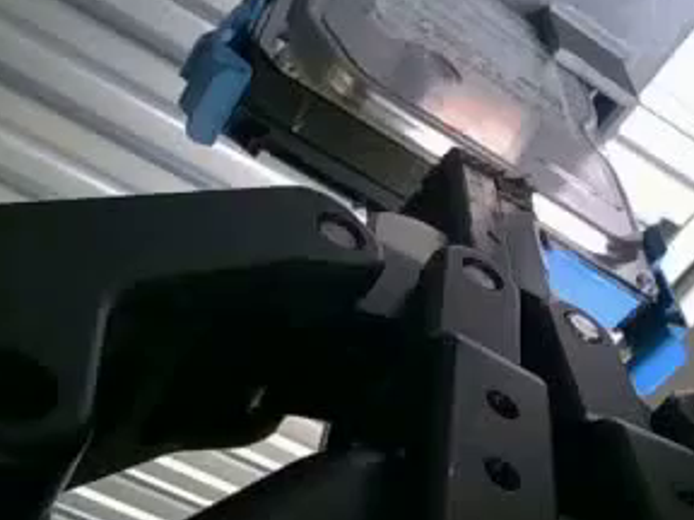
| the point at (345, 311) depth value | 11.1 cm |
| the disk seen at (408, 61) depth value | 20.6 cm |
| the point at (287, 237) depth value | 10.7 cm |
